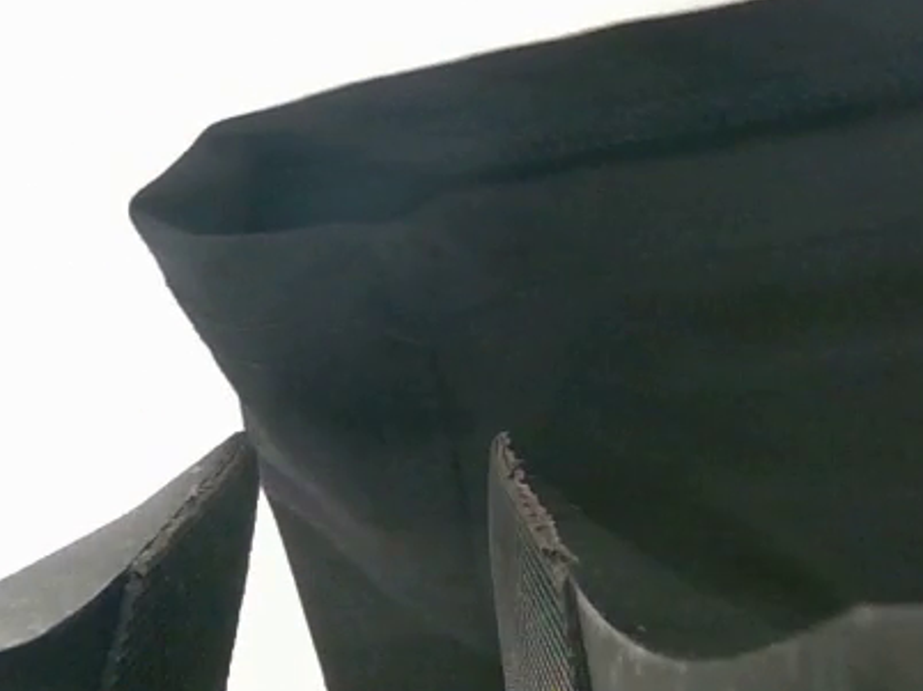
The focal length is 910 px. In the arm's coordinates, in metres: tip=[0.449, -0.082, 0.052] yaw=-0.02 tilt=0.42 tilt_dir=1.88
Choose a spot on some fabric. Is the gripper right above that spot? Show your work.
Fabric: pixel (779, 267)
Spot straight below the gripper: (391, 370)
Offset right in the image: about 0.069 m
Offset up in the image: about 0.021 m
Image right, in the arm's axes = (cos(yaw), sin(yaw)) = (cos(-0.02), sin(-0.02)) = (1.000, -0.020)
Image up, in the arm's axes = (-sin(yaw), cos(yaw)) = (0.020, 1.000)
Move = offset right * image right + offset up * image up = 0.069 * (1.000, -0.020) + 0.021 * (0.020, 1.000) = (0.069, 0.020) m
Target = tip + move = (0.449, -0.082) + (0.069, 0.020) = (0.518, -0.062) m
Distance to move = sqrt(0.069^2 + 0.020^2) = 0.072 m
Lined up (within 0.02 m)? 0.072 >= 0.02, so no
